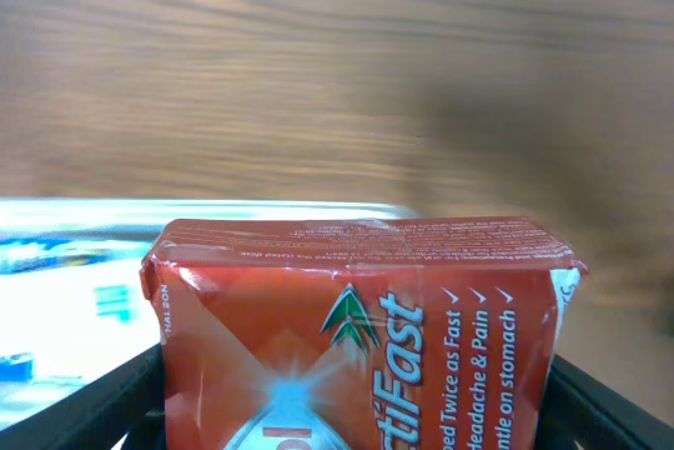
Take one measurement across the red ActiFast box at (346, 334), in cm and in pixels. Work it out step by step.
Real size ~ 6.9 cm
Edge pixels: (162, 336), (557, 332)
Size in the image = sqrt((557 - 162)**2 + (336 - 332)**2) = 395 px
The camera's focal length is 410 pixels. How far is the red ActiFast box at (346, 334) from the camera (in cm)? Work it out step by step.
Depth = focal length * real size / size in the image = 410 * 6.9 / 395 = 7.2 cm
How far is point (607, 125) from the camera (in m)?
0.299
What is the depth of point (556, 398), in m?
0.074
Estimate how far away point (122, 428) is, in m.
0.068
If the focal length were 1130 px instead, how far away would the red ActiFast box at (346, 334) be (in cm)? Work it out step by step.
Depth = focal length * real size / size in the image = 1130 * 6.9 / 395 = 19.7 cm
